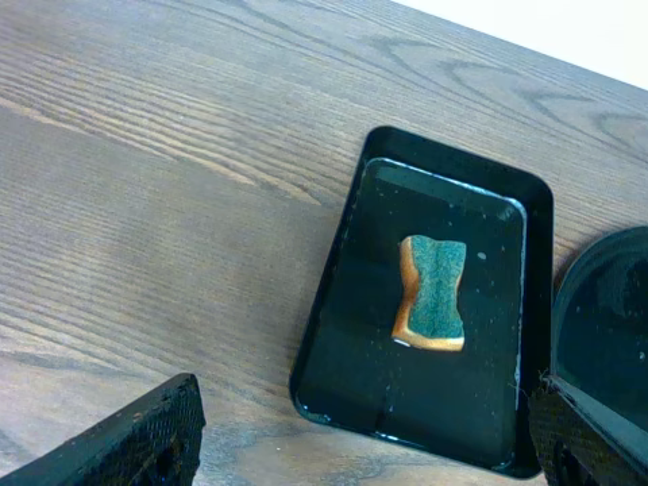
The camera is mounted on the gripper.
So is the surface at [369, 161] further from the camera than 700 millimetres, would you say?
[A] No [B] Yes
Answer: A
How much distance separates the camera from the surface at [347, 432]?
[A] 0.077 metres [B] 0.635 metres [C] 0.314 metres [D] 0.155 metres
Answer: C
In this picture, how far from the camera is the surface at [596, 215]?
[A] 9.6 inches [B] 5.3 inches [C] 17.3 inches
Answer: C
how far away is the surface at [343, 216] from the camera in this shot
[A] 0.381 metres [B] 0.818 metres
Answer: A
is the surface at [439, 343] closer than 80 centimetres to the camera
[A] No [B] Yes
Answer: B
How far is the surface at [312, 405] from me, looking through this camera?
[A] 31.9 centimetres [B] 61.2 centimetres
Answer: A
